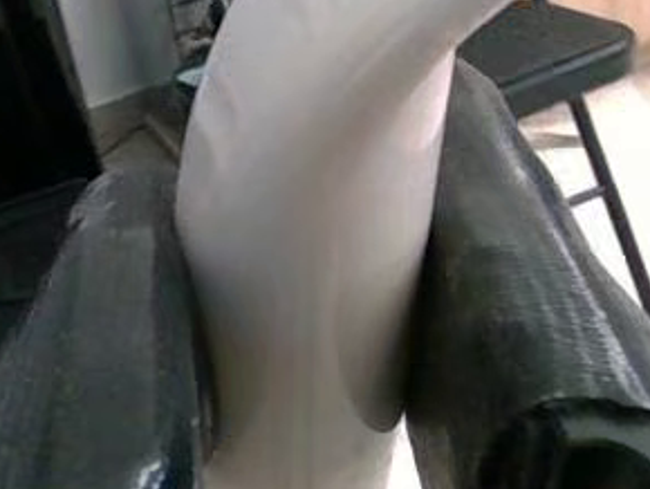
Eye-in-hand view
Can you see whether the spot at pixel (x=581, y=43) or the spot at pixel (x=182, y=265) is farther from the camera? The spot at pixel (x=581, y=43).
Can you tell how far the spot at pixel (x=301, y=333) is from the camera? Approx. 0.074 meters.
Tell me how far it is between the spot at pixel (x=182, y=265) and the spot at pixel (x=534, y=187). Approx. 0.031 meters.
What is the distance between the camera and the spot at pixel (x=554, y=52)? Approx. 1.009 meters.
